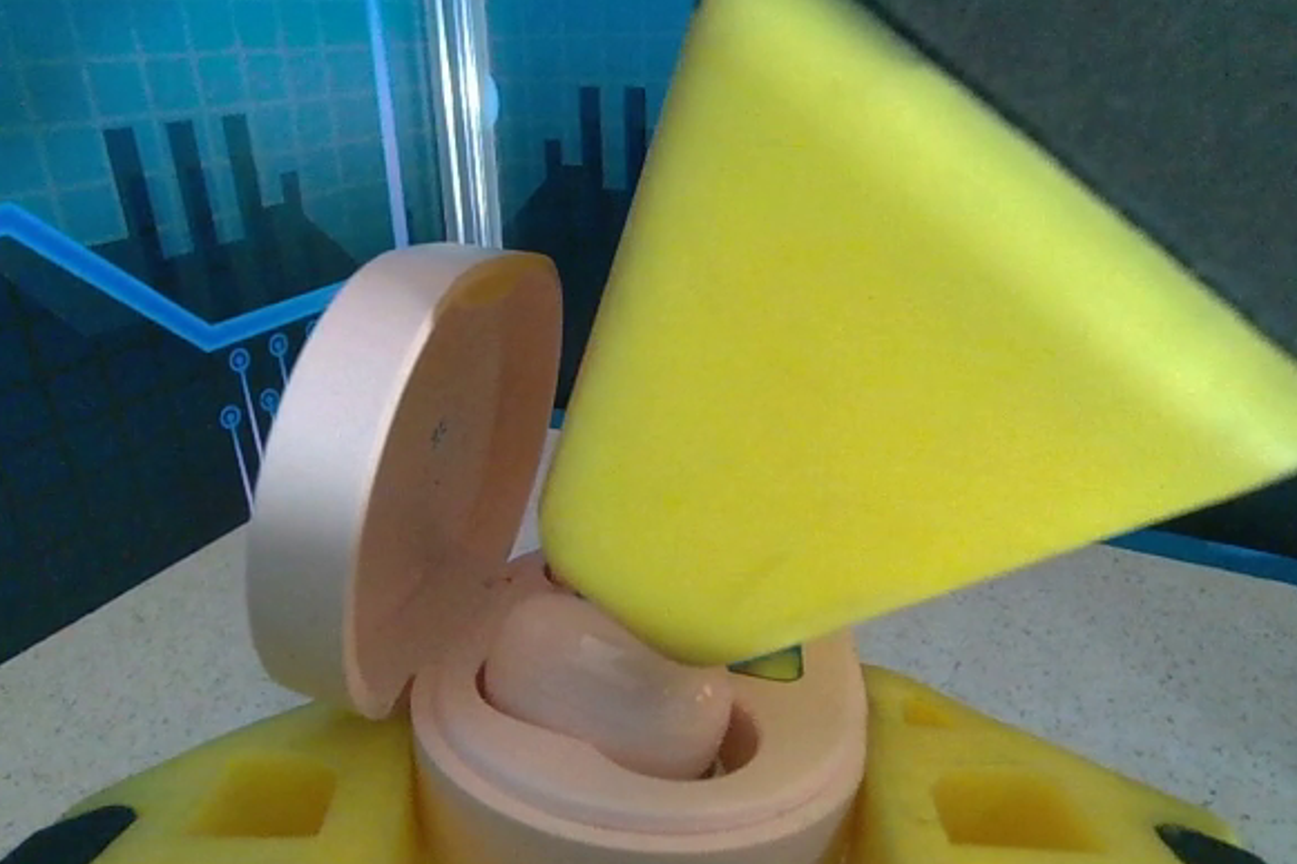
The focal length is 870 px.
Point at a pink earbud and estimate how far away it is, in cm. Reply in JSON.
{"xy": [565, 668], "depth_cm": 6.3}
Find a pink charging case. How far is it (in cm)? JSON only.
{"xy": [351, 628], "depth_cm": 5.8}
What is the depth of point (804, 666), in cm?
7.2
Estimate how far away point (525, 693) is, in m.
0.064
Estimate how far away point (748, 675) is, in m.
0.070
